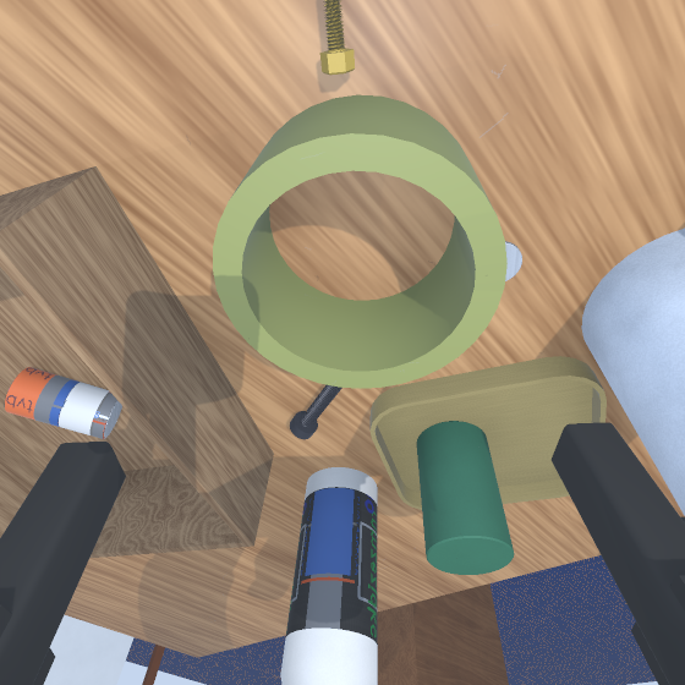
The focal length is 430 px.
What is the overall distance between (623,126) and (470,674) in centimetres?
136.5

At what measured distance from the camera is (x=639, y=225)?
0.173 meters

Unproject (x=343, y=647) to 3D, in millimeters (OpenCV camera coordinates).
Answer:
(0, 151, 215)

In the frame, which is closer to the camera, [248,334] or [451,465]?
[248,334]

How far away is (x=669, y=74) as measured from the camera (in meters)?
0.140

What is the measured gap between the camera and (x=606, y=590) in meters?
2.296

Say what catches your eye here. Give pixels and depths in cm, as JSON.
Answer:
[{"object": "cylinder", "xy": [461, 500], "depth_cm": 21.2}, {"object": "bin", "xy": [137, 361], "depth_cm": 17.4}, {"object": "bottle", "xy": [335, 584], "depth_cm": 23.6}, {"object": "bolt", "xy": [336, 49], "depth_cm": 13.5}, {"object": "battery", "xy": [62, 403], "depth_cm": 22.9}, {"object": "tray", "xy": [500, 416], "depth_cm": 24.6}]

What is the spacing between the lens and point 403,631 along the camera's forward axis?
3.490 ft

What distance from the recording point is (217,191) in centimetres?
17.4

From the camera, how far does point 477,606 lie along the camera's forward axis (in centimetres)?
130.7

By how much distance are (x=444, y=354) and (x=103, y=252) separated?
13.5cm

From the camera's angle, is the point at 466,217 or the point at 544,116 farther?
the point at 544,116

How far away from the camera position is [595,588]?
2.295m

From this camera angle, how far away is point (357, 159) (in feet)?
0.383

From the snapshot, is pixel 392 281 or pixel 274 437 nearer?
pixel 392 281

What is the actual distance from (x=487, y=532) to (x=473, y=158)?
162 millimetres

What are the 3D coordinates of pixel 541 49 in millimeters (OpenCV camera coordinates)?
(63, -93, 138)

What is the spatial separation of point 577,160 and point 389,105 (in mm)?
74
